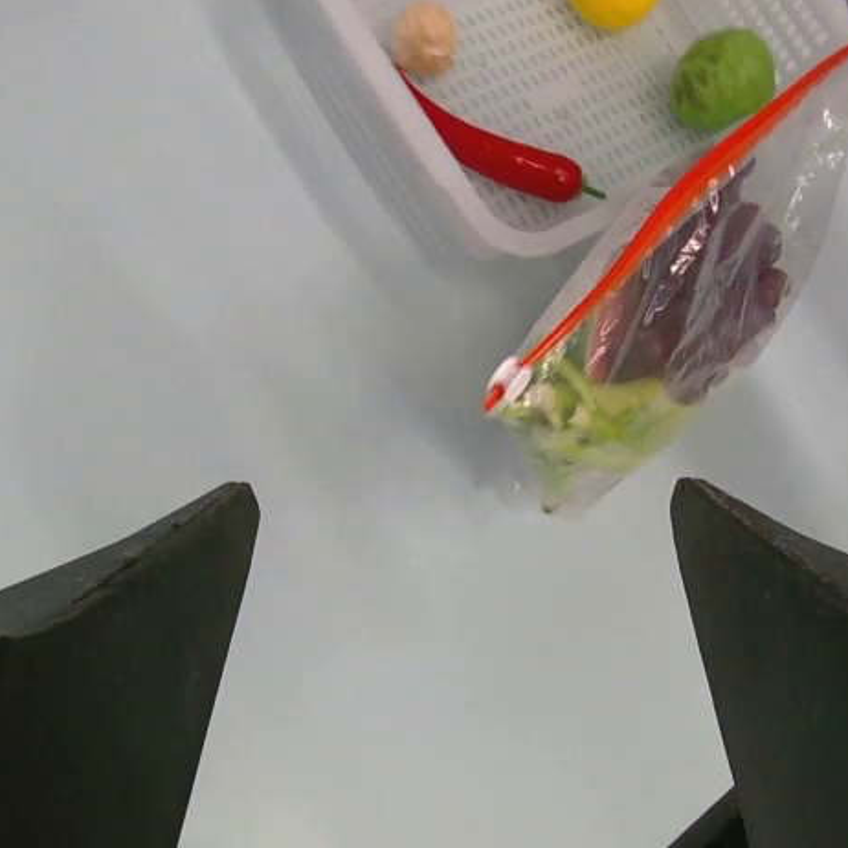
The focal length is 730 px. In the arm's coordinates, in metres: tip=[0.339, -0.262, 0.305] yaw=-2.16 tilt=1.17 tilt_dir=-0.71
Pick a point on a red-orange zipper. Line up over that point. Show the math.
Red-orange zipper: pixel (714, 167)
Going straight down, the gripper lands at: (339, 560)
Offset right in the image ≈ 0.131 m
Offset up in the image ≈ 0.148 m
Image right, in the arm's axes = (cos(yaw), sin(yaw)) = (cos(-2.16), sin(-2.16)) = (-0.556, -0.831)
Image up, in the arm's axes = (-sin(yaw), cos(yaw)) = (0.831, -0.556)
Move = offset right · image right + offset up · image up = 0.131 · (-0.556, -0.831) + 0.148 · (0.831, -0.556) = (0.050, -0.191) m
New position = tip + move = (0.339, -0.262) + (0.050, -0.191) = (0.389, -0.453) m
Distance to move = √(0.050² + (-0.191)²) = 0.197 m
Lined up already (within 0.02 m)? 0.197 ≥ 0.02, so no
